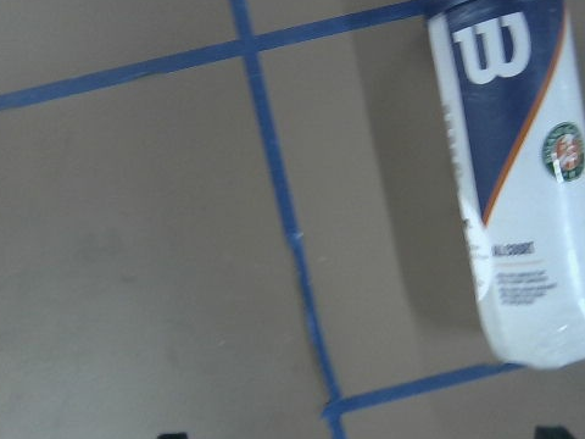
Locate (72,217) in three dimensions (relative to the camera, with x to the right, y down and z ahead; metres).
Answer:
(-0.138, -0.001, 0.361)

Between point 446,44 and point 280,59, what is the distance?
4.09 inches

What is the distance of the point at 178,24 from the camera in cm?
35.4

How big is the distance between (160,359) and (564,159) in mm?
268

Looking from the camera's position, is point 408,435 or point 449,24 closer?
point 449,24

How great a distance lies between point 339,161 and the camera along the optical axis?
0.36m

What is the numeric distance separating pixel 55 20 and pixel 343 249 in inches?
8.87

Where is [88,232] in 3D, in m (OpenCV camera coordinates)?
(-0.128, 0.008, 0.361)

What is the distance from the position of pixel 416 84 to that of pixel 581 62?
0.352ft

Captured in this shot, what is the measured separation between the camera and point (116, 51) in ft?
1.16

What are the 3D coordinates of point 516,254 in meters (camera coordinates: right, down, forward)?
(0.120, 0.019, 0.299)

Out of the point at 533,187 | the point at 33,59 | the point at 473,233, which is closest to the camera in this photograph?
the point at 533,187

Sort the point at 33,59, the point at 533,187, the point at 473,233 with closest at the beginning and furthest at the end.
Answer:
the point at 533,187
the point at 473,233
the point at 33,59

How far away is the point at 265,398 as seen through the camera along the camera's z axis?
36.9cm

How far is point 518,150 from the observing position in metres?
0.29

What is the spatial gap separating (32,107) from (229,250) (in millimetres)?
149

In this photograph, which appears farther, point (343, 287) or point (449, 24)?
point (343, 287)

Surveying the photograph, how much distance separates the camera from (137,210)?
361 mm

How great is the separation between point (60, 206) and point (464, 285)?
263mm

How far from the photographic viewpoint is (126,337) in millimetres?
366

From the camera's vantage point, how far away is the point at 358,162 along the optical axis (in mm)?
359

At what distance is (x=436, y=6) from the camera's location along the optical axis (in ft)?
1.00

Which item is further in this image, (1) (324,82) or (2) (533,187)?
(1) (324,82)
